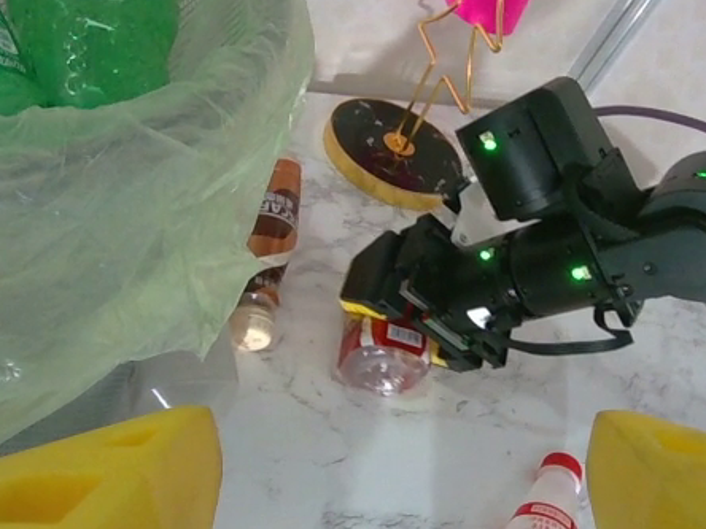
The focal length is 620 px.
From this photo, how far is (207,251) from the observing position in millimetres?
162

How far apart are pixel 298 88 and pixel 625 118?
2.660ft

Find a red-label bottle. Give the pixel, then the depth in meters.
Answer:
(369, 358), 0.420 meters

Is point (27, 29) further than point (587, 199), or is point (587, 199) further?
point (587, 199)

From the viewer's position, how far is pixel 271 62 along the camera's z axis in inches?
6.69

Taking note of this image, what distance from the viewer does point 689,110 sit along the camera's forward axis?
77.8cm

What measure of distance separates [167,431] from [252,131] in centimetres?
9.3

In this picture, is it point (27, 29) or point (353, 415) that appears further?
point (353, 415)

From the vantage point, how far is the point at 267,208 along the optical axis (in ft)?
1.521

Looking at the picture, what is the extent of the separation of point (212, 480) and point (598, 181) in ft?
0.877

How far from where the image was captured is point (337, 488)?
15.84 inches

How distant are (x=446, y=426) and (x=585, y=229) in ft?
0.694

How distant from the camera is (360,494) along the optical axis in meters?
0.405

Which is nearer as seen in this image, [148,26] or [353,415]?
[148,26]

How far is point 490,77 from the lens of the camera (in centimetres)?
83.3

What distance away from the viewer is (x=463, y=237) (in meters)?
0.446

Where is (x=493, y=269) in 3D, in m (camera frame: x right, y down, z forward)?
(0.084, 0.003, 0.366)

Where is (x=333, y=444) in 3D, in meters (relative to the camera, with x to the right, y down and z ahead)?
(-0.013, 0.120, 0.422)
